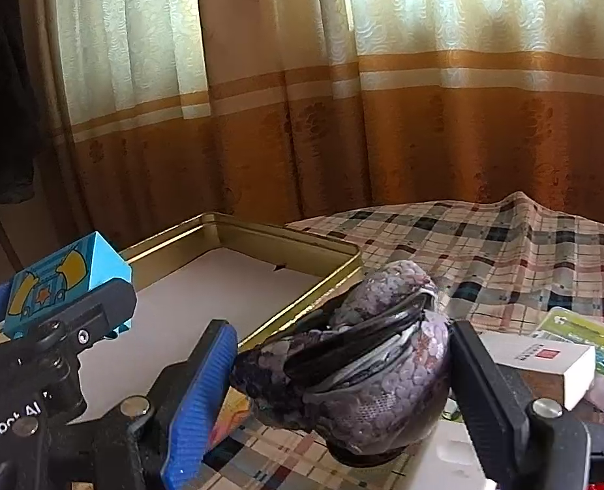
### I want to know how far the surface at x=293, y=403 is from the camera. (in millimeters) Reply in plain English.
The distance from the camera to the surface at x=293, y=403 is 94 millimeters.

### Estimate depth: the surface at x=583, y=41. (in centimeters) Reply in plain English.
In this image, the depth of the surface at x=583, y=41 is roughly 49.1 centimeters.

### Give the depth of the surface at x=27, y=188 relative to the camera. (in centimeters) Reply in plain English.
Along the camera's viewing axis, the surface at x=27, y=188 is 113.9 centimeters out.

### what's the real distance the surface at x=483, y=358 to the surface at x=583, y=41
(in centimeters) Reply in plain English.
The surface at x=583, y=41 lies at a distance from the surface at x=483, y=358 of about 69.9 centimeters.

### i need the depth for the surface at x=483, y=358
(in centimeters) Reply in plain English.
The distance from the camera to the surface at x=483, y=358 is 8.5 centimeters.

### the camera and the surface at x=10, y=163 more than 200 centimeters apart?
No.

